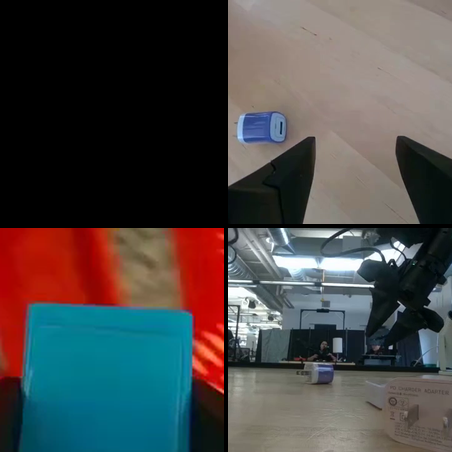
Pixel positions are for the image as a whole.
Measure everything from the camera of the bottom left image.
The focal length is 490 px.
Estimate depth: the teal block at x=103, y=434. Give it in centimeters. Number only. 9.5
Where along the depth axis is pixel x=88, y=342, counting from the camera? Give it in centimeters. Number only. 9.7
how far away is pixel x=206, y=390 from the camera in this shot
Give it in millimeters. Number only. 101
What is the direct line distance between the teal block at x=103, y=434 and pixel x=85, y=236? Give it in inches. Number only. 3.9
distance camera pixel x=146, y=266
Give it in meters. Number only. 0.186
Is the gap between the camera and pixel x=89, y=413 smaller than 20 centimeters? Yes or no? yes
